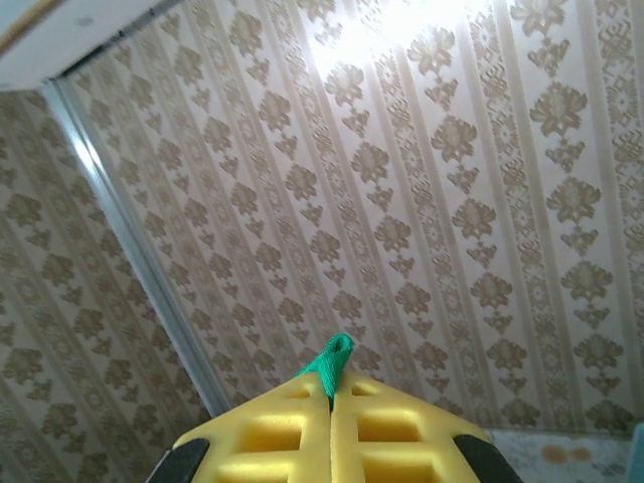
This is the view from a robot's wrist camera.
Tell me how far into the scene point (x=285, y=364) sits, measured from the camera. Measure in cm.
Approximately 96.2 cm.

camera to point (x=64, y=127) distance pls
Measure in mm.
Approximately 878 mm.

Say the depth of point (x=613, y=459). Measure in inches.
Approximately 25.0 in.

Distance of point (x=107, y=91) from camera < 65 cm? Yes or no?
No.

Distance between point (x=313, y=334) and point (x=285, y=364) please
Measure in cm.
Approximately 14.1 cm.

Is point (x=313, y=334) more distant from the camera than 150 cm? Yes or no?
No.

